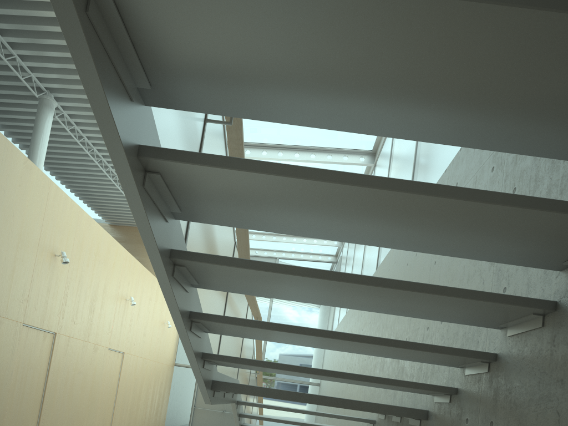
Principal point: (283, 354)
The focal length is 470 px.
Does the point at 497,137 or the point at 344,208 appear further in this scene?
the point at 344,208

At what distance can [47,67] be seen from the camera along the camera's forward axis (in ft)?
20.2

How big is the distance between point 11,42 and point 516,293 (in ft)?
21.8

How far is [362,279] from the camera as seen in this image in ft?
6.01

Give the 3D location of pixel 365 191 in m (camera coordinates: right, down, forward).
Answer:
(0.24, -0.48, 1.39)

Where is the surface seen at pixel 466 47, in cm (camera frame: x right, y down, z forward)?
(39, -65, 101)

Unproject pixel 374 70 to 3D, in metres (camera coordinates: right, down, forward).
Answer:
(0.21, -0.67, 1.11)

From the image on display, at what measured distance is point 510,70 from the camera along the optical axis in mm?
1052

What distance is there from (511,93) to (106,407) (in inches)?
392

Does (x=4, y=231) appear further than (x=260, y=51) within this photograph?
Yes

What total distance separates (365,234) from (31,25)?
18.9 feet

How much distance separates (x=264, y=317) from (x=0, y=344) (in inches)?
386

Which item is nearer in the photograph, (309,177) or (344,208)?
(309,177)

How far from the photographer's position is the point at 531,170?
2193 millimetres

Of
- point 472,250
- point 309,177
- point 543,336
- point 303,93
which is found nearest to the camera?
point 303,93

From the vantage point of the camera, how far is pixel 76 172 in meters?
9.25

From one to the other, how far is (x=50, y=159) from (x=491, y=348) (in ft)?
29.9

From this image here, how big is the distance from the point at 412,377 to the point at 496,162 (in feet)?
5.61

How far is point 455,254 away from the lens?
1807 millimetres

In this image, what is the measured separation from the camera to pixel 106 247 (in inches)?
346

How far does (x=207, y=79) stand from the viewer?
1228 mm

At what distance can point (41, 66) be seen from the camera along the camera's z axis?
6.03m

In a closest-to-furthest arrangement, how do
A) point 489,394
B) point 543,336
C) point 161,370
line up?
point 543,336 → point 489,394 → point 161,370
